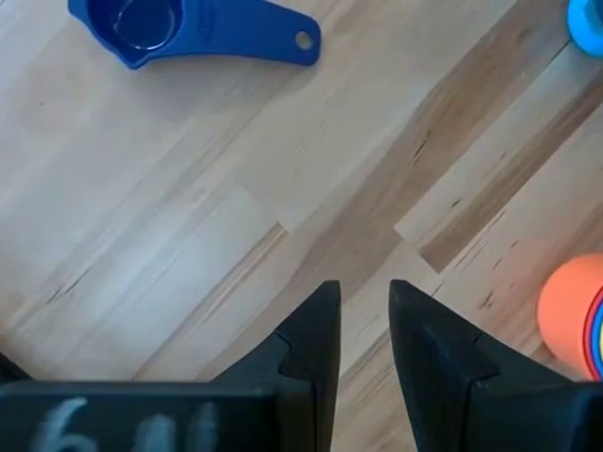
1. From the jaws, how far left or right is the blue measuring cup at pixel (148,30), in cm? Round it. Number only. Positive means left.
12
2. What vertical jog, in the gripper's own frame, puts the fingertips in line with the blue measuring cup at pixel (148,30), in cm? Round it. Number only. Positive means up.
8
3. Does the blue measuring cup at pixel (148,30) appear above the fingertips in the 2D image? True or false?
True
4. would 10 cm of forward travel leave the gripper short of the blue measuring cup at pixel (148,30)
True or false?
True
